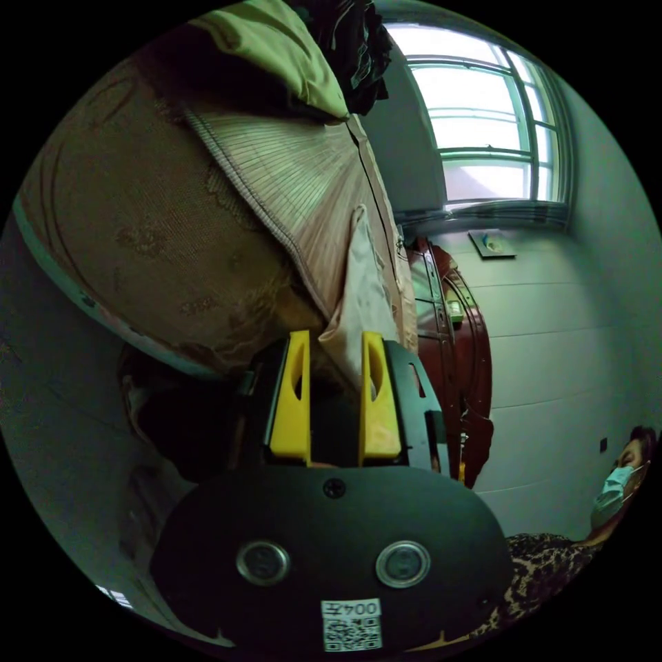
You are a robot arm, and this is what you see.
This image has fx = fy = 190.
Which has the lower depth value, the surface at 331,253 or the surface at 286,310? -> the surface at 286,310
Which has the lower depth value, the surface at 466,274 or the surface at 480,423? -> the surface at 480,423
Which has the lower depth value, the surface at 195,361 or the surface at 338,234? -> the surface at 195,361
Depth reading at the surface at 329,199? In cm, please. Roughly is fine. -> 29 centimeters
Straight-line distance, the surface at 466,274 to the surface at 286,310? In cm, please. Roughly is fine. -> 291 centimeters
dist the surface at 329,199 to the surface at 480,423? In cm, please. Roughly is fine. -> 184 centimeters
